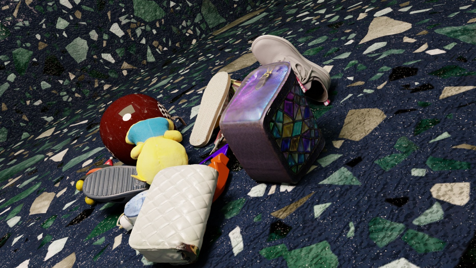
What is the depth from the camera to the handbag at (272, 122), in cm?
73.1
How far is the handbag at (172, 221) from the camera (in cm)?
67.4
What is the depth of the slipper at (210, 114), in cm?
107.7
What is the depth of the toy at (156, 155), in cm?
87.7
